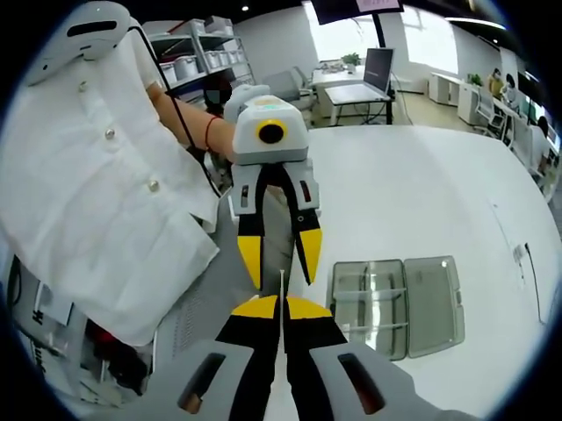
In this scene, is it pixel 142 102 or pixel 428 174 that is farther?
pixel 428 174

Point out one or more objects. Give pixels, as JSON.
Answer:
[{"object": "thin clear divider", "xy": [281, 284]}, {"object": "open clear box", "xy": [368, 266]}]

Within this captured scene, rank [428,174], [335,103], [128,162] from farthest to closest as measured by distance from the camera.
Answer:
[335,103]
[428,174]
[128,162]

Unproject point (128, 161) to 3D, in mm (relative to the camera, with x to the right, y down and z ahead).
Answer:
(-169, -58, 147)

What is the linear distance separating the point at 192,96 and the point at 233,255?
207.7 cm

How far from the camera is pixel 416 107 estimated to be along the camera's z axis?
2448mm

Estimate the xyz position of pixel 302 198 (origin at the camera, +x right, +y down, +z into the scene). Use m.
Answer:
(0.020, -0.016, 0.182)

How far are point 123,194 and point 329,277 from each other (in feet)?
1.097

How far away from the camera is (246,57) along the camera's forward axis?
2412 millimetres

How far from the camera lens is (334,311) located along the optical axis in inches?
9.33

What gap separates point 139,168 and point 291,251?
326mm

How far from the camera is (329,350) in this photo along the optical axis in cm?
5.4

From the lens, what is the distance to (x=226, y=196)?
1.012 feet

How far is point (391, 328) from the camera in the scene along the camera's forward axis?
21.8 cm

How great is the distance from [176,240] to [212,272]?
0.084 metres

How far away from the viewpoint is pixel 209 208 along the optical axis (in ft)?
0.843

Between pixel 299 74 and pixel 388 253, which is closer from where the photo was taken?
pixel 388 253

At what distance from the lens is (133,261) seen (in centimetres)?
14.5
